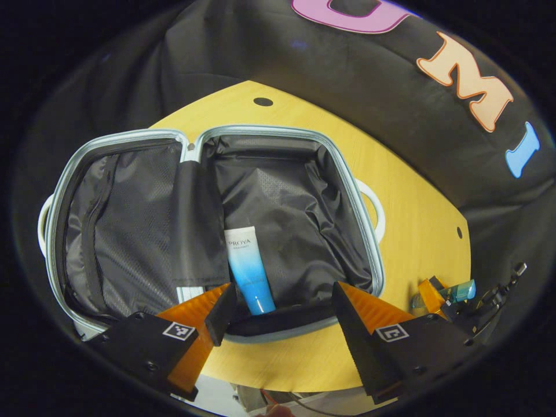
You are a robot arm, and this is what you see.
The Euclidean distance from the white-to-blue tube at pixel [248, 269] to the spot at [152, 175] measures 18 centimeters.
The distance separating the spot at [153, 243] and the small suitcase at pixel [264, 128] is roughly 23 centimeters.
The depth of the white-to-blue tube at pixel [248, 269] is 20 centimeters.
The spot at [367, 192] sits 36 centimeters from the camera.
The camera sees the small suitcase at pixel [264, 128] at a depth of 26 centimeters.
